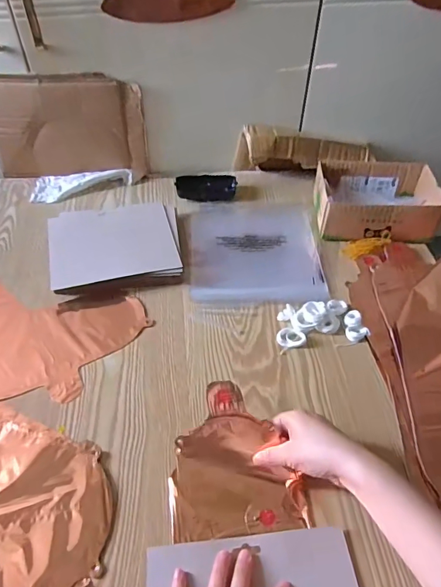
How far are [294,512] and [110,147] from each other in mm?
693

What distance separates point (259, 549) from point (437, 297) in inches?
15.90

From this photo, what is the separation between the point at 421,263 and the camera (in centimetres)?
65.1

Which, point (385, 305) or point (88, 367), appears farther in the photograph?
point (385, 305)

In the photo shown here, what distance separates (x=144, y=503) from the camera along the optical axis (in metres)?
0.42

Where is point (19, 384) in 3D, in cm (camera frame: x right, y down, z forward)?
(-25.7, 11.6, 51.8)

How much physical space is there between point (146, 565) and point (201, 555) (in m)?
0.05

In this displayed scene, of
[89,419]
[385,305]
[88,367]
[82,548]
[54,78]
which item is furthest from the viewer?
[54,78]

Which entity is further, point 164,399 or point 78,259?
point 78,259

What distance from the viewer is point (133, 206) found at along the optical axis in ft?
2.43

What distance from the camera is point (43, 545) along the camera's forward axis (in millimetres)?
392

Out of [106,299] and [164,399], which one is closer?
[164,399]

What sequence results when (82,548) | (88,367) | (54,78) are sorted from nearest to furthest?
1. (82,548)
2. (88,367)
3. (54,78)

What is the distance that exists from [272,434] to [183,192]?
496mm

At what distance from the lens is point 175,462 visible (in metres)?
0.45

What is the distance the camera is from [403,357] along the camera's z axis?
1.812 feet

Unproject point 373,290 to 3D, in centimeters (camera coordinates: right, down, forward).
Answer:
(22.4, -0.2, 63.2)

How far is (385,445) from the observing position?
1.562 feet

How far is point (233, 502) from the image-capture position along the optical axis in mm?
423

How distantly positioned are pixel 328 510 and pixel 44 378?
0.37 metres

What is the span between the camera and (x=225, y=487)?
0.43m

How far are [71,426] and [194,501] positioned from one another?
171 mm

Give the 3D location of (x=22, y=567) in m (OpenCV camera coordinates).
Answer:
(-0.190, 0.265, 0.379)
